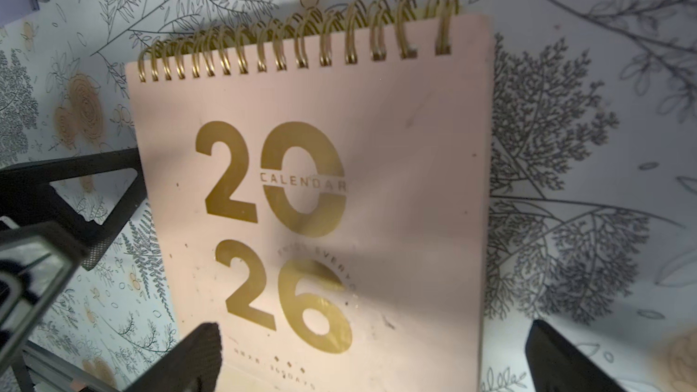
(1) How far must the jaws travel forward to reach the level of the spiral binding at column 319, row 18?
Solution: The spiral binding at column 319, row 18 is 6.5 cm ahead.
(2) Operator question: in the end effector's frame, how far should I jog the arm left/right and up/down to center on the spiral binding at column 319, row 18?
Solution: Shift 2.0 cm left and 8.0 cm up.
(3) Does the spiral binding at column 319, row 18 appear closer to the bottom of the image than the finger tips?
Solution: No.
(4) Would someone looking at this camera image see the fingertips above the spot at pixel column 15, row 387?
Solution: Yes.
